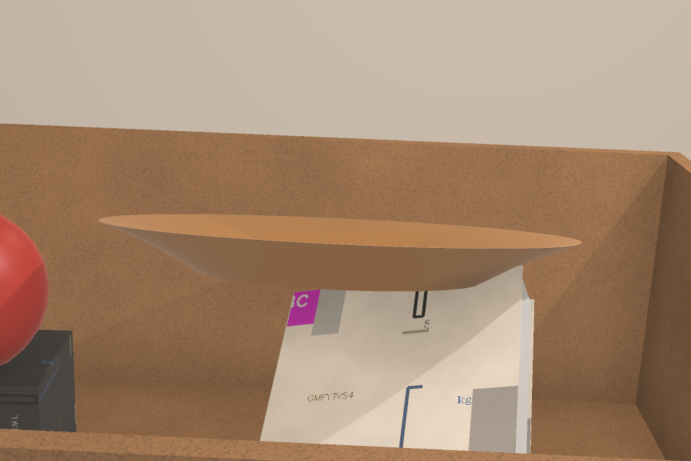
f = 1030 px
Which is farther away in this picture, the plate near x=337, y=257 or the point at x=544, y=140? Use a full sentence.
Between the plate near x=337, y=257 and the point at x=544, y=140, the more distant from the lens is the point at x=544, y=140.

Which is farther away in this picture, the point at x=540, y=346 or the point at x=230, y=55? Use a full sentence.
Between the point at x=540, y=346 and the point at x=230, y=55, the more distant from the lens is the point at x=230, y=55.

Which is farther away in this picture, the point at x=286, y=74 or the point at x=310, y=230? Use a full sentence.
Between the point at x=286, y=74 and the point at x=310, y=230, the more distant from the lens is the point at x=286, y=74.

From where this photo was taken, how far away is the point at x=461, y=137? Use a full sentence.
From where the picture was taken, the point at x=461, y=137 is about 13.3 feet away.

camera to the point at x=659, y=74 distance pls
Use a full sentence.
In camera coordinates, the point at x=659, y=74 has a depth of 12.8 feet.

